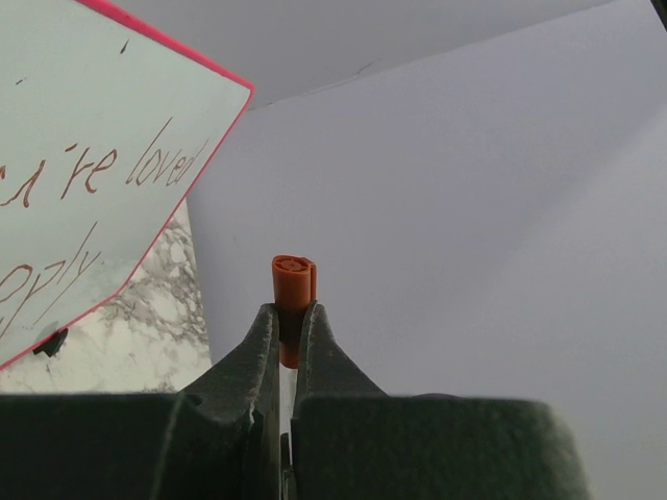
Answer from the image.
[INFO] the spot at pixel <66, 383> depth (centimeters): 45
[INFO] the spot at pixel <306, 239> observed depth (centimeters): 87
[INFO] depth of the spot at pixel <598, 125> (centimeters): 82
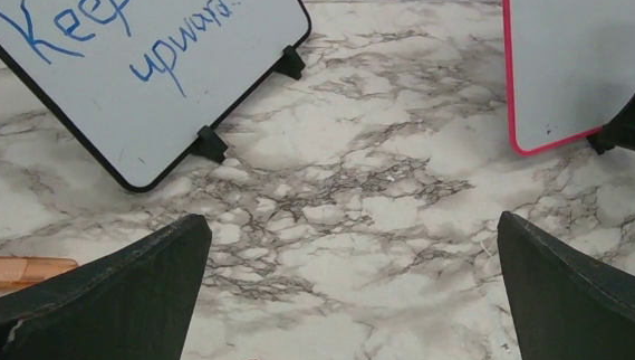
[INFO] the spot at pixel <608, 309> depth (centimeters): 7
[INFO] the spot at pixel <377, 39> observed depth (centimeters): 63
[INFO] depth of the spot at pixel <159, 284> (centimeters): 12
